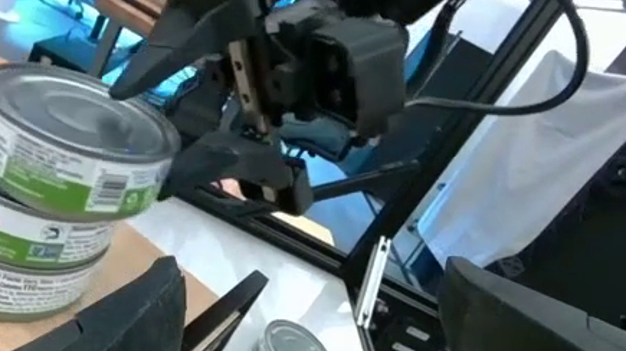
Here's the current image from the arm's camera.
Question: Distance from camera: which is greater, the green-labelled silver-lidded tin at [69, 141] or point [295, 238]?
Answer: Point [295, 238].

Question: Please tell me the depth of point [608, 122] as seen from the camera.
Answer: 2626 millimeters.

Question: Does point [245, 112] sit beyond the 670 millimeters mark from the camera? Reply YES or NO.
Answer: NO.

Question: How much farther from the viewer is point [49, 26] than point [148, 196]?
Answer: 3197 millimeters.

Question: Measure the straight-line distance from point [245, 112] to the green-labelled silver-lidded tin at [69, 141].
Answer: 129 millimeters.

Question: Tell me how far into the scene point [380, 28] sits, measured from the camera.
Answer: 256 millimeters.

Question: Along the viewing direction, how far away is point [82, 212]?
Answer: 189 millimeters.

